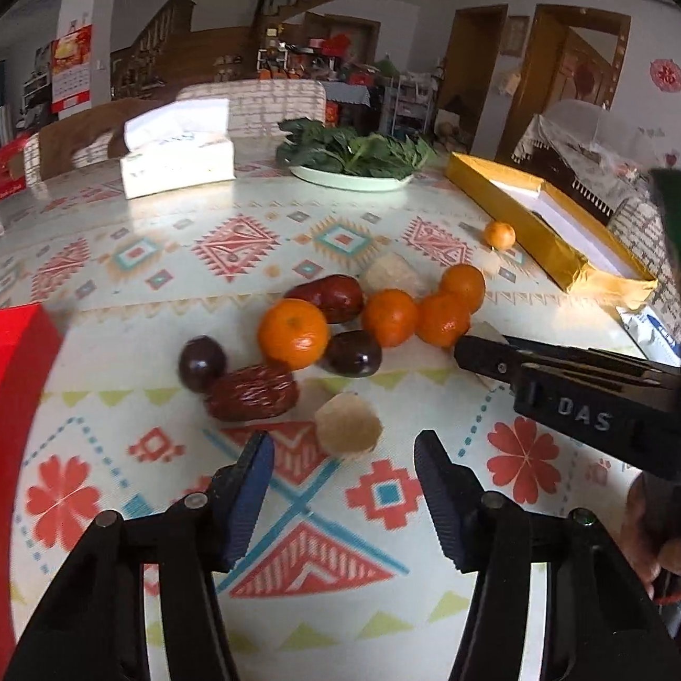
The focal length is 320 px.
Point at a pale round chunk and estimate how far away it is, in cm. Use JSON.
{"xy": [349, 430], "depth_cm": 13.3}
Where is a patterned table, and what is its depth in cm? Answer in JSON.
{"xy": [397, 617], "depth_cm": 9.7}
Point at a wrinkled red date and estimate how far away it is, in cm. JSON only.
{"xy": [251, 392], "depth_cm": 13.3}
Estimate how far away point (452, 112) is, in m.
2.742
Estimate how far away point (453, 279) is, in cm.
19.6
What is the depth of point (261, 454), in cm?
10.3
